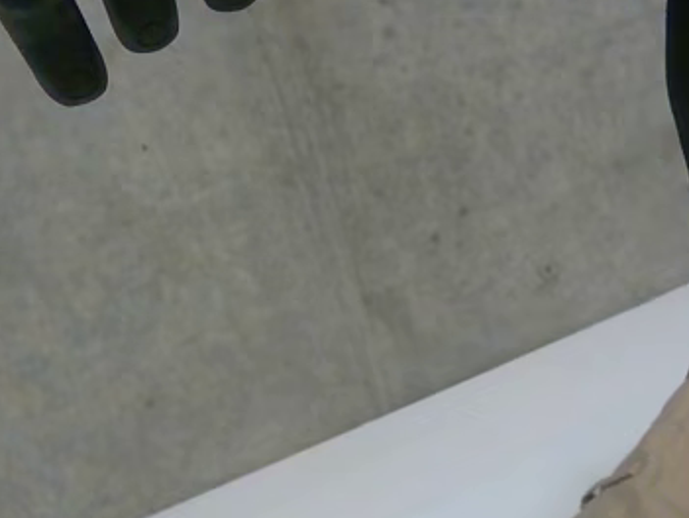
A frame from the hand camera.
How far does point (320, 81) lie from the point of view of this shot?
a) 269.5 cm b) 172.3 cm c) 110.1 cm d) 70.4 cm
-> d
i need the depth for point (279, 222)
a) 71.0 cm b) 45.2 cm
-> a
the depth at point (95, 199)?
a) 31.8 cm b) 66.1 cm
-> b
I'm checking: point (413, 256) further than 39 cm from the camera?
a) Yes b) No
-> a
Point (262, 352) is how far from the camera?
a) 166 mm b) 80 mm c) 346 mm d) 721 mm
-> d
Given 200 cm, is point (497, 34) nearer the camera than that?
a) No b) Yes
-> b
